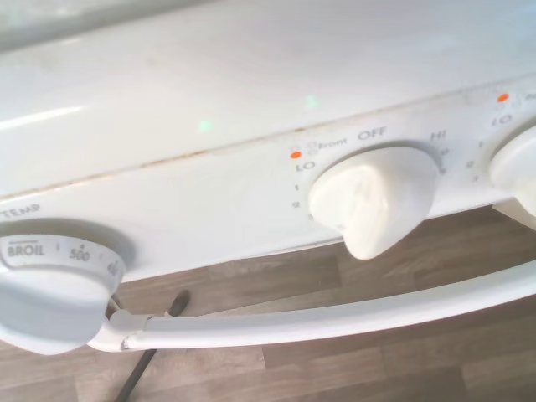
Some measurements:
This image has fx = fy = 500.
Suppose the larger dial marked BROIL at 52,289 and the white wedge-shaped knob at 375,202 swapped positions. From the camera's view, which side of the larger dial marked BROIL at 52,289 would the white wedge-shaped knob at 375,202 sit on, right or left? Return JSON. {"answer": "left"}
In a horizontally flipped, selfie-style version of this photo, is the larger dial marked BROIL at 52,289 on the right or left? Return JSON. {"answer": "right"}
